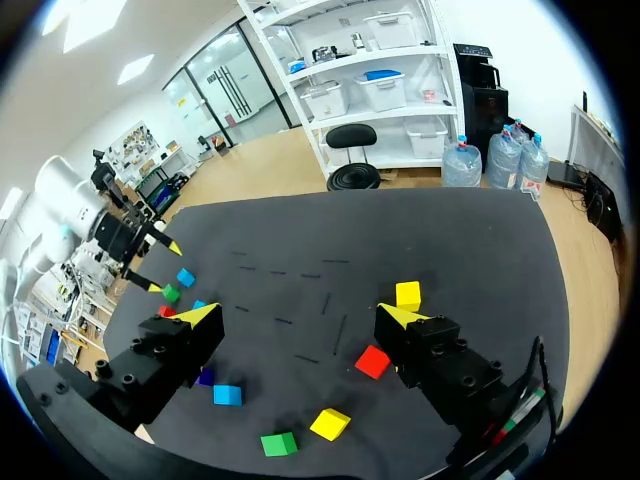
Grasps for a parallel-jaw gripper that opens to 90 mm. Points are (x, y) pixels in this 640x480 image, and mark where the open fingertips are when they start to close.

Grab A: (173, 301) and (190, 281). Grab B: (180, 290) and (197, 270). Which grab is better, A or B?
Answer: B

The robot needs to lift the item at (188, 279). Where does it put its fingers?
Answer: [[181, 287], [194, 271]]

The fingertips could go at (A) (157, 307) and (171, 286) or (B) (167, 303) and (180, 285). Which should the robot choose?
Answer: B

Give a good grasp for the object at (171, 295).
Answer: [[166, 306], [181, 283]]

